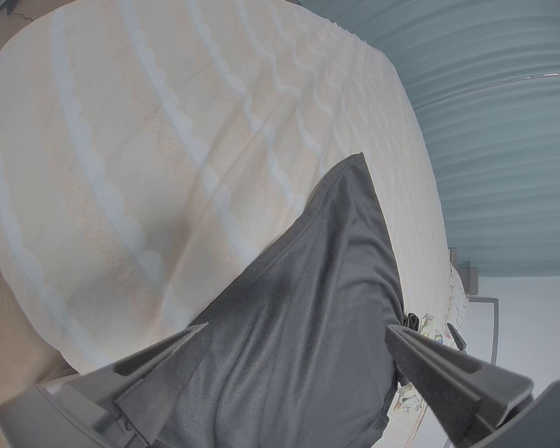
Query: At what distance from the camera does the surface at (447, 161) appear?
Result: 109.2 centimeters
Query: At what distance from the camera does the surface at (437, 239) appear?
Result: 77.0 centimeters
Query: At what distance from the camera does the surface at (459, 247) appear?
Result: 133.0 centimeters
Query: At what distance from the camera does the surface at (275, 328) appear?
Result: 16.2 centimeters
